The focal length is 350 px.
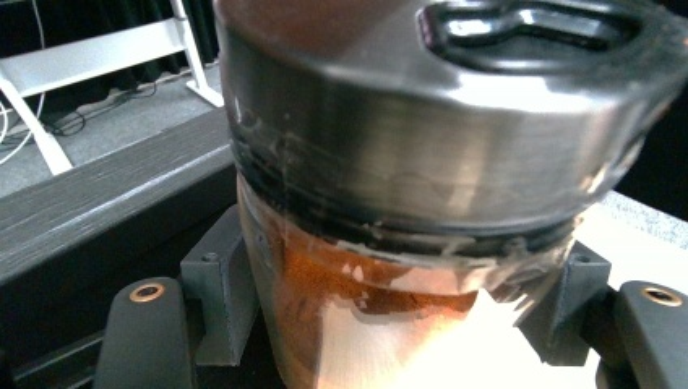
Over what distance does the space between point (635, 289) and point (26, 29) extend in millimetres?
1906

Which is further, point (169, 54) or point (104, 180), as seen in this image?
point (169, 54)

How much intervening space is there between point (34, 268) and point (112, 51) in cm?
180.1

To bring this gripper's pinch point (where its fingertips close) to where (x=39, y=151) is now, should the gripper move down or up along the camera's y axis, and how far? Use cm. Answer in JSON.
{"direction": "up", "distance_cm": 19.0}

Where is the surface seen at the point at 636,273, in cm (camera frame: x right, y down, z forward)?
(32.2, 8.6, 38.4)

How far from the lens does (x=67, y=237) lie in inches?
6.94

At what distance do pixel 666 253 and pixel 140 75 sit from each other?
207.6 centimetres

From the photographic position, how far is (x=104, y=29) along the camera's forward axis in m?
1.527

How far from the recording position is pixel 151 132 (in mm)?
1551

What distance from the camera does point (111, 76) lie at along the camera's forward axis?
5.523 ft

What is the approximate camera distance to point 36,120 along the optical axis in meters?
1.406

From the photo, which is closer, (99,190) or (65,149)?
(99,190)

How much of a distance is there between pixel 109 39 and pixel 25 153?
23.56 inches

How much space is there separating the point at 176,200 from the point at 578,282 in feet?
0.634

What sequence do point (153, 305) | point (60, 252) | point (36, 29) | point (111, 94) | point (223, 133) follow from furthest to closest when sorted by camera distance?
1. point (111, 94)
2. point (36, 29)
3. point (223, 133)
4. point (60, 252)
5. point (153, 305)

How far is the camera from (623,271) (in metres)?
0.385

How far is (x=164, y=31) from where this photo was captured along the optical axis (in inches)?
66.63

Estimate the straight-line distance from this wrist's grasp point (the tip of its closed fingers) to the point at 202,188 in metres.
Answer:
0.133

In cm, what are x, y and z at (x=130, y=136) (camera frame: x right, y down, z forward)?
(-93.0, -25.3, 152.3)

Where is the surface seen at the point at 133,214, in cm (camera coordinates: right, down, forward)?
(-11.3, 1.1, 18.7)

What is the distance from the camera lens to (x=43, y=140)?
142.1 cm

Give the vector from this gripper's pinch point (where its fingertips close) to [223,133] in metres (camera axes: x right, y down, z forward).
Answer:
(-0.092, -0.049, 0.127)

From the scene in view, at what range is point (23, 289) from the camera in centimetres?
16.6

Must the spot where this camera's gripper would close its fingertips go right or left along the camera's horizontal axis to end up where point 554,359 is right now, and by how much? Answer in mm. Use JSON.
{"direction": "right", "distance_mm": 36}

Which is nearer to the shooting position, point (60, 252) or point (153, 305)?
point (153, 305)

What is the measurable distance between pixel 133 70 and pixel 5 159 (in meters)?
0.668

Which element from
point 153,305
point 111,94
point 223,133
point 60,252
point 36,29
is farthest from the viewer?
point 111,94
